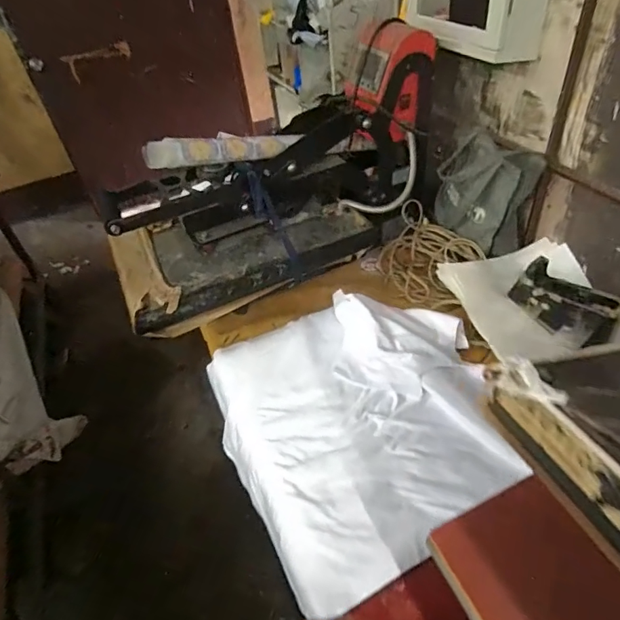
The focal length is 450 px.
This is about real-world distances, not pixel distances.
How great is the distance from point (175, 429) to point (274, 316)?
0.955 meters

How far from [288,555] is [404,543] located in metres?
0.165

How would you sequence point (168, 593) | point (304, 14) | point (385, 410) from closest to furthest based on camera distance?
1. point (385, 410)
2. point (304, 14)
3. point (168, 593)

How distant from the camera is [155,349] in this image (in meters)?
1.997

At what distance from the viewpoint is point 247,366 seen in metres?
0.901

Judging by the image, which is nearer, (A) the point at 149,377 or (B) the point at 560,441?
(B) the point at 560,441

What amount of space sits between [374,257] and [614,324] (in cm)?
53.4

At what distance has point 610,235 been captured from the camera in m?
0.902

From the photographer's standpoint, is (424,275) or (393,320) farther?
(424,275)

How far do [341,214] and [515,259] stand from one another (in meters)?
0.416

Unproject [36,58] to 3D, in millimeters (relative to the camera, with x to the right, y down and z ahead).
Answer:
(-1406, -1293, 2294)

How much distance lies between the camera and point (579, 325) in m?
0.849

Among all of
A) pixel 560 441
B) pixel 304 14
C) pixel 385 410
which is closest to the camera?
pixel 560 441

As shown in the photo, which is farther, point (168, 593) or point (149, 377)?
point (149, 377)

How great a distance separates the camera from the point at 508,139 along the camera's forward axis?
104.8 cm

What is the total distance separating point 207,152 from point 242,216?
0.170 m

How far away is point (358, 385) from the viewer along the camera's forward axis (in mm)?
850

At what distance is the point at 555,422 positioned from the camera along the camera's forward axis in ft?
0.910

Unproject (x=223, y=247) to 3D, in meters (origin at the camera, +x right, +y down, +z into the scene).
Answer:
(-0.183, -0.133, 0.953)

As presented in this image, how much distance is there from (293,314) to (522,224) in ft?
1.897

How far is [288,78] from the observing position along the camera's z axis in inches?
57.86

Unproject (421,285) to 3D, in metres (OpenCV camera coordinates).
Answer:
(0.255, -0.056, 1.025)

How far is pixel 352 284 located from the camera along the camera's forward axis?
106.1cm
